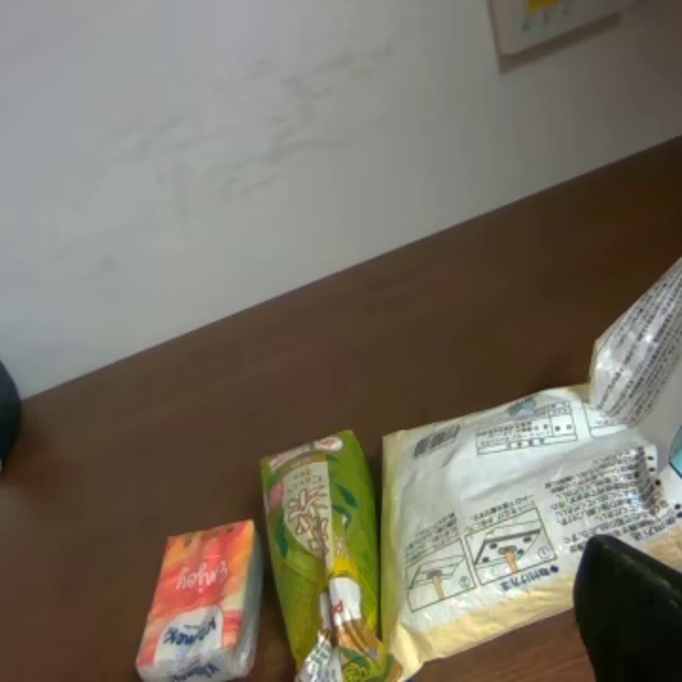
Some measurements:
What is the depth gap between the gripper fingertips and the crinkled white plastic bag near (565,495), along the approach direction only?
Something like 10.8 cm.
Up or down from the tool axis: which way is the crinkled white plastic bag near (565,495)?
The gripper should go down.
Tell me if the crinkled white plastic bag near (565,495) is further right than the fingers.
yep
